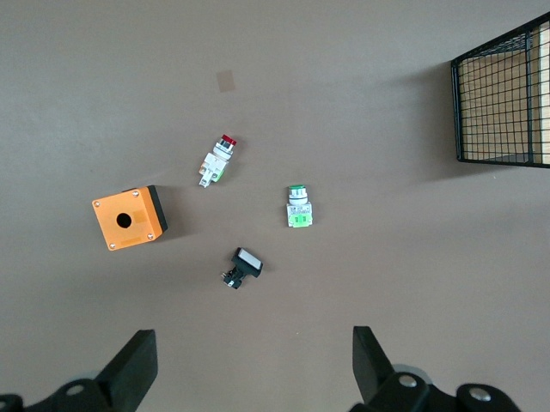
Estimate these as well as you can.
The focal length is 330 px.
Operator: State the distance between the gripper fingertips and the orange box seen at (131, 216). [centimeters]
Robot: ~37.0 cm
